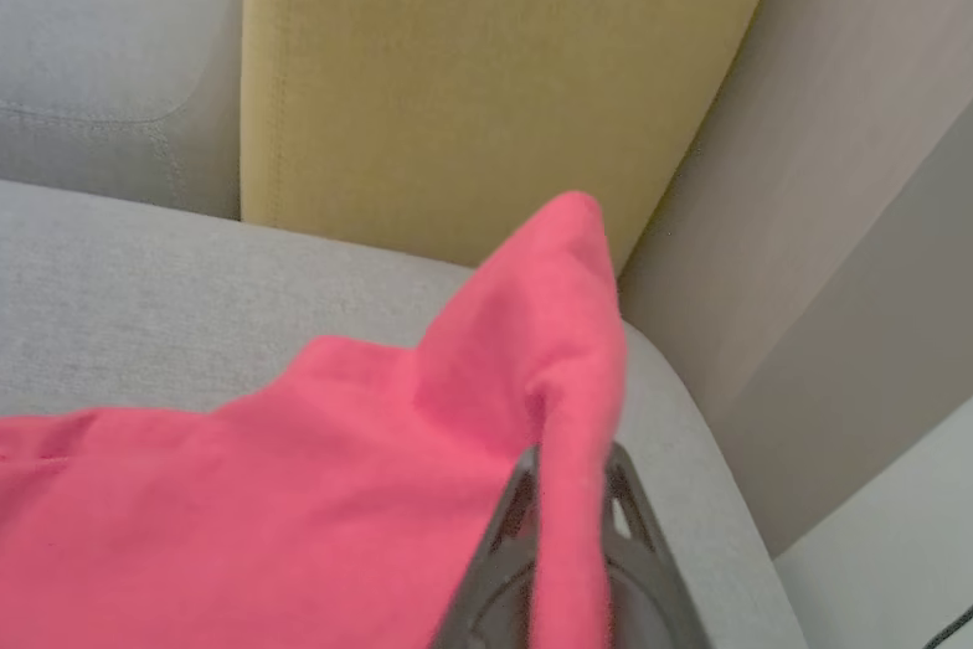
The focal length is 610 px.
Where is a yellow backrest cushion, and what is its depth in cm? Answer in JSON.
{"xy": [490, 56], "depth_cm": 36.4}
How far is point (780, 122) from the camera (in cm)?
40.6
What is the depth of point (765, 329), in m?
0.413
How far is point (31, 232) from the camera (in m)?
0.272
